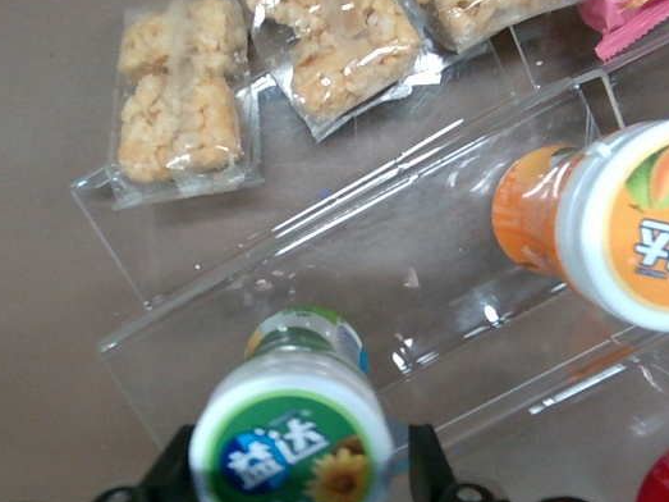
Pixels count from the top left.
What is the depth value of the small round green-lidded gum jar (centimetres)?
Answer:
12.8 cm
